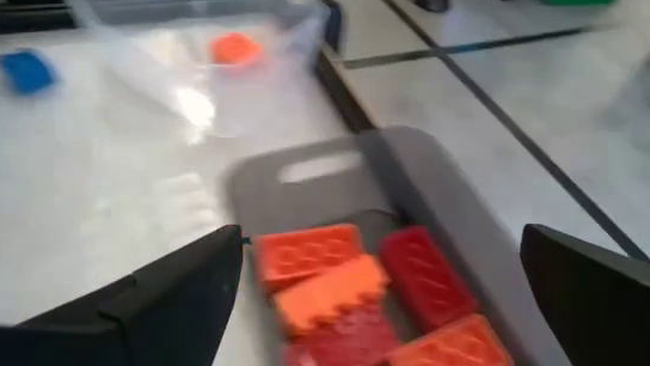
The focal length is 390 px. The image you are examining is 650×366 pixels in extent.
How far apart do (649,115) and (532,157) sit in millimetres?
755

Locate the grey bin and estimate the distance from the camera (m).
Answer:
(437, 205), 0.258 m

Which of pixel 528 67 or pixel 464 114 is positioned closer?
pixel 464 114

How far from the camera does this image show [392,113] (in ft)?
5.00

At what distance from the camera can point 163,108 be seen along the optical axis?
14.19 inches

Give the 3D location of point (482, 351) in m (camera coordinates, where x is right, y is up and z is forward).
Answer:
(0.091, -0.097, 0.220)

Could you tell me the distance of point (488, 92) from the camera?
1684 millimetres

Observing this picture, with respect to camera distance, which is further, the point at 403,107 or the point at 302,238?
the point at 403,107

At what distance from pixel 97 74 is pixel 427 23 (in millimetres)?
2007

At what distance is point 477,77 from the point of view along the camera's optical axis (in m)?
1.75

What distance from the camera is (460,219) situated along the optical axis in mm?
245

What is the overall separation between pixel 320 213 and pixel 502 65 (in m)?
1.87

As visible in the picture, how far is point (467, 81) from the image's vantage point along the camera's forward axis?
1728 millimetres

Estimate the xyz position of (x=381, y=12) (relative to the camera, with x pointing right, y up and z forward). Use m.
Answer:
(0.310, 0.926, 2.079)

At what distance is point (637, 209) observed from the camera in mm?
1312

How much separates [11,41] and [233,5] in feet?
0.74

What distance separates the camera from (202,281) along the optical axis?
0.09 m

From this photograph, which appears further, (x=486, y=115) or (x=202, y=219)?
(x=486, y=115)
